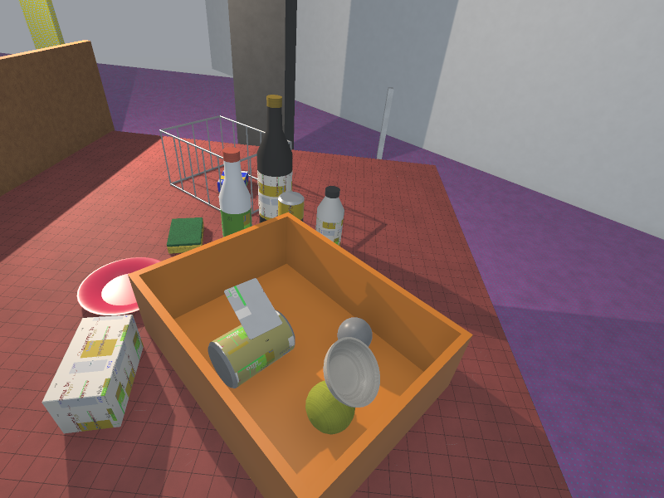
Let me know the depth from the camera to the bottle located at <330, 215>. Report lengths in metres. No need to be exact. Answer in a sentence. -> In camera coordinates, the bottle located at <330, 215> has a depth of 0.73 m.
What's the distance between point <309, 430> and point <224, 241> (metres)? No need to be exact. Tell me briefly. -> The distance separating point <309, 430> and point <224, 241> is roughly 0.33 m.
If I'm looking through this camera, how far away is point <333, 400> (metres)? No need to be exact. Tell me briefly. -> The camera's distance to point <333, 400> comes out to 0.45 m.
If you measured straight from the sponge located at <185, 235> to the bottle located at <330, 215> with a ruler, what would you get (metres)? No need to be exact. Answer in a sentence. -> The vector from the sponge located at <185, 235> to the bottle located at <330, 215> has a length of 0.32 m.
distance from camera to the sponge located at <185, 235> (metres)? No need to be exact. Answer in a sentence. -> As far as I can tell, the sponge located at <185, 235> is 0.78 m from the camera.
